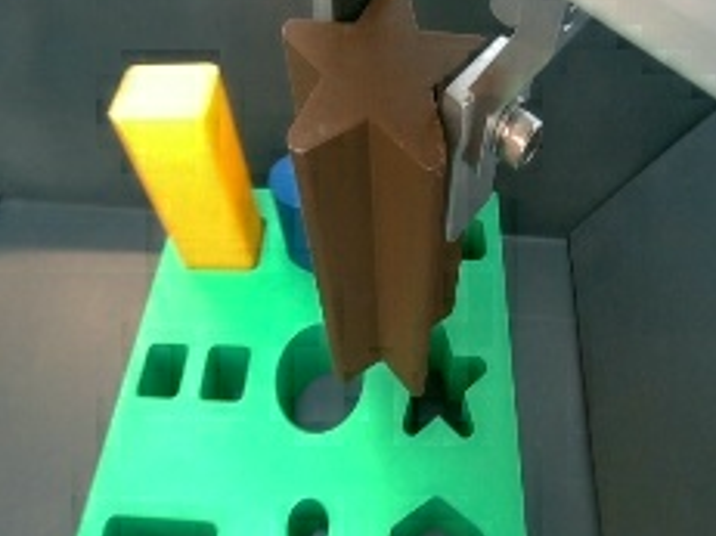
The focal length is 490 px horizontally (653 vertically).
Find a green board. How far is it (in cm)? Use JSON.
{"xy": [234, 503], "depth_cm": 25.2}
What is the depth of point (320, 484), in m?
0.254
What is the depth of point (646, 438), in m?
0.275
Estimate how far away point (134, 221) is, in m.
0.410
